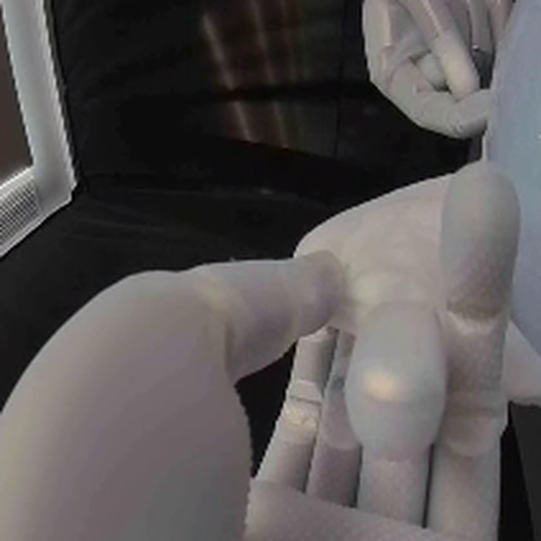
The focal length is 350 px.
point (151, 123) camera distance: 128.0 centimetres
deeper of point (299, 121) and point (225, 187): point (225, 187)
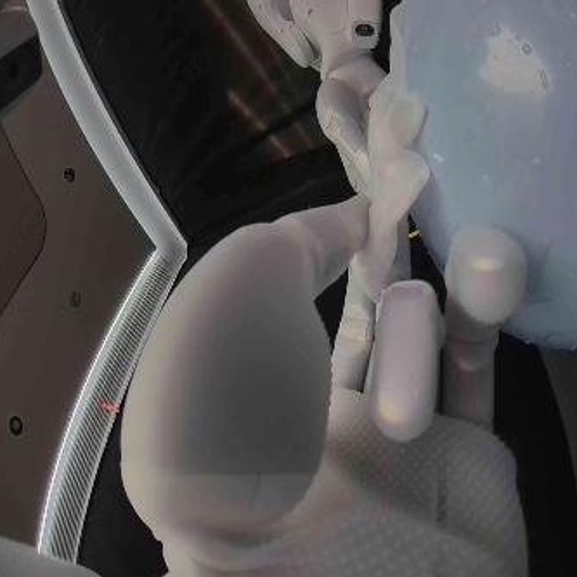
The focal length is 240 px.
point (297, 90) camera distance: 90.4 centimetres
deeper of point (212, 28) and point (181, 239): point (181, 239)
